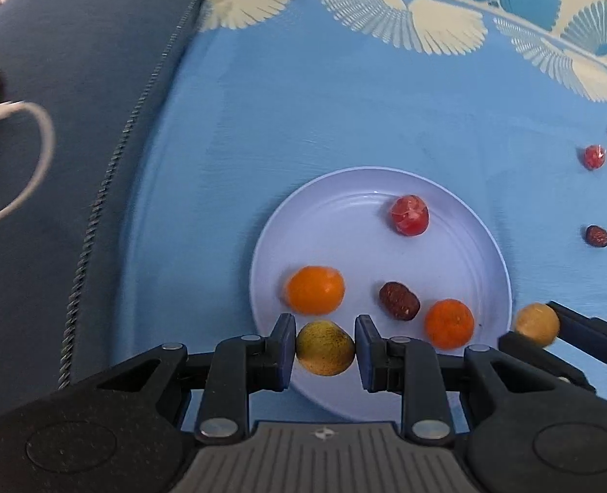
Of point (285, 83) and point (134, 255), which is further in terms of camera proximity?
point (285, 83)

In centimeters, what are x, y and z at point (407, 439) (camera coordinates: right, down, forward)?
(1.8, 3.5, 5.7)

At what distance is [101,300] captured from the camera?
22.0 centimetres

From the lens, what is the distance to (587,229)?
29.6 centimetres

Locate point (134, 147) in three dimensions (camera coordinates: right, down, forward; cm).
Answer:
(-14.7, -8.4, 28.0)

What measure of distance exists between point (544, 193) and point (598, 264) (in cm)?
9.9

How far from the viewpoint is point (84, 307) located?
0.673ft

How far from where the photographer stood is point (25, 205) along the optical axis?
0.517 feet

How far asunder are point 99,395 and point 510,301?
0.267 metres

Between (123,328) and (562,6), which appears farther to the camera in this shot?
(562,6)

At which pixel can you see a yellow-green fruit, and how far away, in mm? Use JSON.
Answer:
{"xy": [326, 348], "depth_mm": 129}

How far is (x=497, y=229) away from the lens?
29.5cm

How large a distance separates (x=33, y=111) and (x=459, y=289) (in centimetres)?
30.4

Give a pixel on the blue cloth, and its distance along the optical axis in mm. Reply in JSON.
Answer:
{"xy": [338, 120], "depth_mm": 337}

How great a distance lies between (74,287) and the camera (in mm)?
200

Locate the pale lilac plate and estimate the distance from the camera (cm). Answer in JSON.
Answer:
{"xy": [338, 251], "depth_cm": 27.0}

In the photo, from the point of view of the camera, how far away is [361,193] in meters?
0.286

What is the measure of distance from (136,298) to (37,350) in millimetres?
88

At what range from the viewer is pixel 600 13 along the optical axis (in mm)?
373

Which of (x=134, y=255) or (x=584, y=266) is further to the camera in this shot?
(x=584, y=266)
